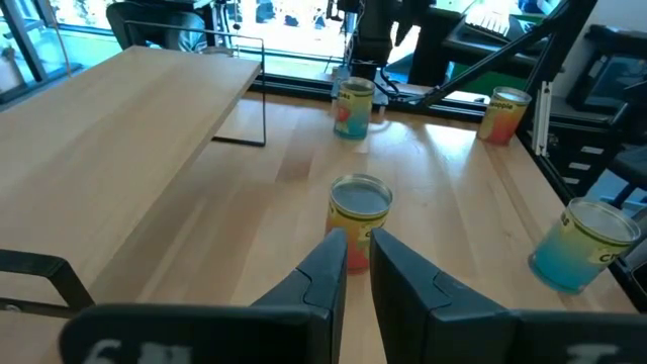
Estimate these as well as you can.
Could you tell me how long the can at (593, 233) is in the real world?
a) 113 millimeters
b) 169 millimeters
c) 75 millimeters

a

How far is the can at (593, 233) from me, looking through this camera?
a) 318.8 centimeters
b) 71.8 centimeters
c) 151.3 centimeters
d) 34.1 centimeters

d

